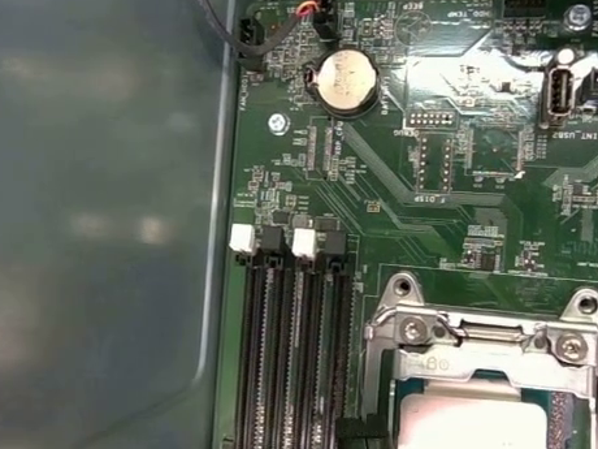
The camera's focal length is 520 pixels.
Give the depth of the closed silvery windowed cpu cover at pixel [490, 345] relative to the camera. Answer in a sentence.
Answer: The depth of the closed silvery windowed cpu cover at pixel [490, 345] is 15.1cm.
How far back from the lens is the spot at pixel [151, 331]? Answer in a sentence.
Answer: In camera coordinates, the spot at pixel [151, 331] has a depth of 14.7cm.
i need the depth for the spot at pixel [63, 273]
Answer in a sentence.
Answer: Seen from the camera, the spot at pixel [63, 273] lies at a depth of 11.4cm.
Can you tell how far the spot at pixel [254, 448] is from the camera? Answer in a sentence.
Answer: The spot at pixel [254, 448] is at a depth of 17.6cm.
